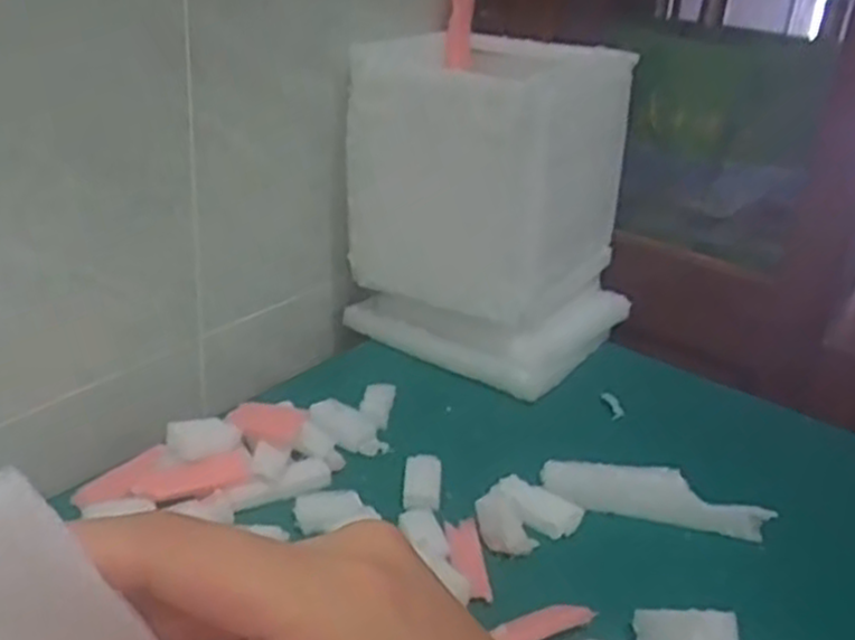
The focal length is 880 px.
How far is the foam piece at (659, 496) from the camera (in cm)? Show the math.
Endpoints: (540, 472), (775, 517)
True size ≈ 19.5 cm
Size in the image = √((775 − 540)² + (517 − 472)²) = 239 px
Depth = focal length × true size / size in the image = 880 × 19.5 / 239 = 71.8 cm
